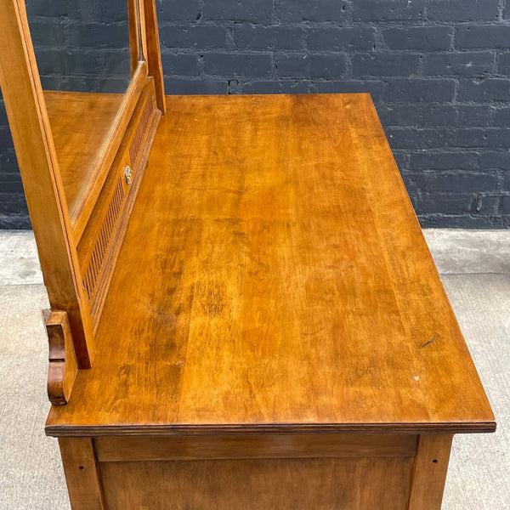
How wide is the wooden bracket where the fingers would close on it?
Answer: 0.1 feet
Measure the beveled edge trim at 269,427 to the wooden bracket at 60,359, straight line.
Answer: 0.9 feet
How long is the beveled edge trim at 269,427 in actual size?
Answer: 1.8 feet
